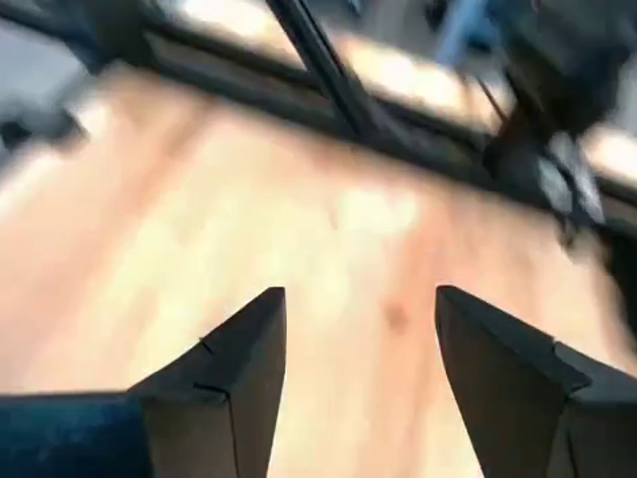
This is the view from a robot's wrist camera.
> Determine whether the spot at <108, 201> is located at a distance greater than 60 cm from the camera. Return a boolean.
False
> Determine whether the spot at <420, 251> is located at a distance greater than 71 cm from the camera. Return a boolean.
False
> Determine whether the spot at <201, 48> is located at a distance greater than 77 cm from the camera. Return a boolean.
False
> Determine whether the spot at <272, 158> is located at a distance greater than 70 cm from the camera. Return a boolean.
False
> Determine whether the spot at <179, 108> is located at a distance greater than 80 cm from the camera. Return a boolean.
False
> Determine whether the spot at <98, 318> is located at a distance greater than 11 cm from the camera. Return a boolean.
True
